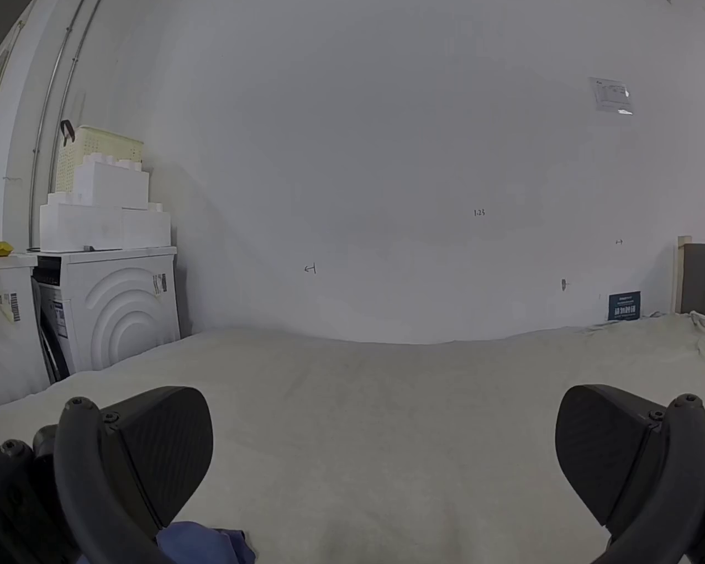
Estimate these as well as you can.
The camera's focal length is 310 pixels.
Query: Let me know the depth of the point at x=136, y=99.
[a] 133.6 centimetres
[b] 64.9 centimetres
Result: [a]
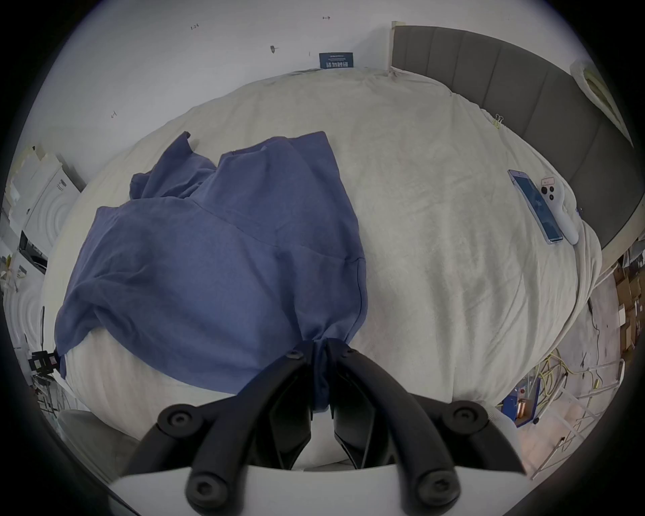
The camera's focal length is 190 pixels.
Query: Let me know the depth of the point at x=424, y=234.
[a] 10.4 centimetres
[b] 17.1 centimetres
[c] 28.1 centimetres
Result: [b]
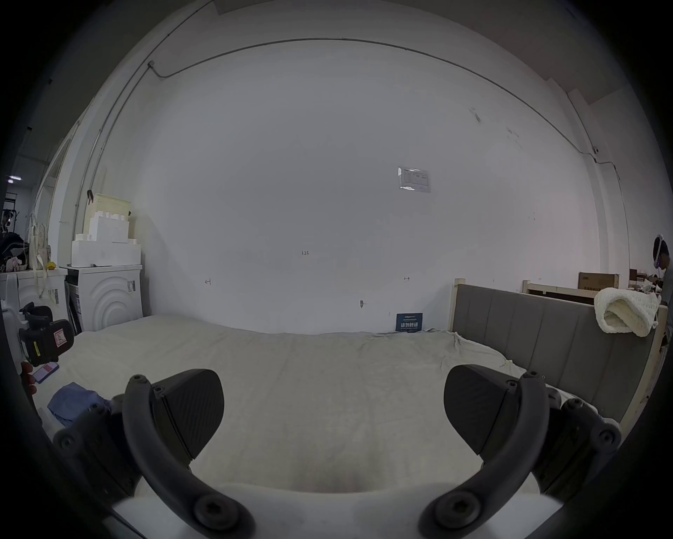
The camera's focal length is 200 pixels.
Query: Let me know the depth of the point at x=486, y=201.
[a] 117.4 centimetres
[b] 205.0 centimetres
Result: [a]
